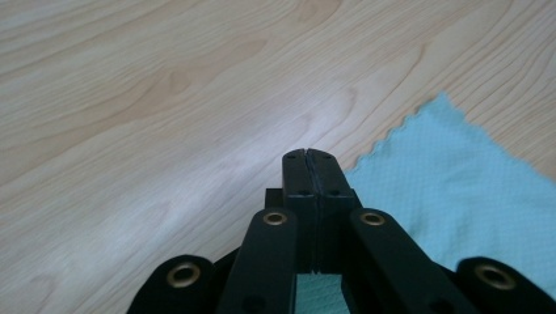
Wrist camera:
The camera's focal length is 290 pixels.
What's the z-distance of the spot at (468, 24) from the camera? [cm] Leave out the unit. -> 19.7
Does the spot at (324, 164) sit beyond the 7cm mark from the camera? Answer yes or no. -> yes
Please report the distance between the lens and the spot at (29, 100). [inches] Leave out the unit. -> 5.7
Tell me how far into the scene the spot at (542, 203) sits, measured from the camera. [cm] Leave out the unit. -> 14.4
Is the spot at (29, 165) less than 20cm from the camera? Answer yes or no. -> yes
